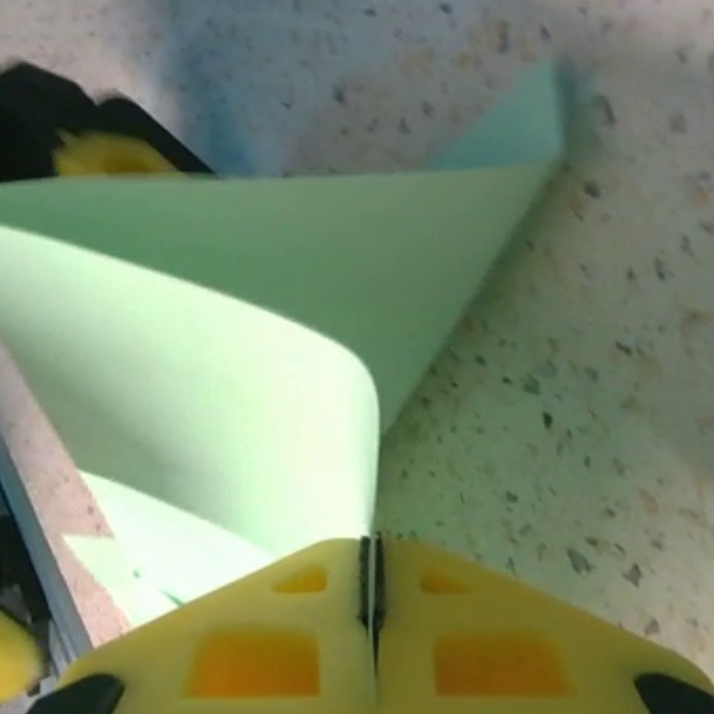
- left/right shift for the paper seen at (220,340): Left by 0.8 in.
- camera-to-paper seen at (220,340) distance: 4.0 in.
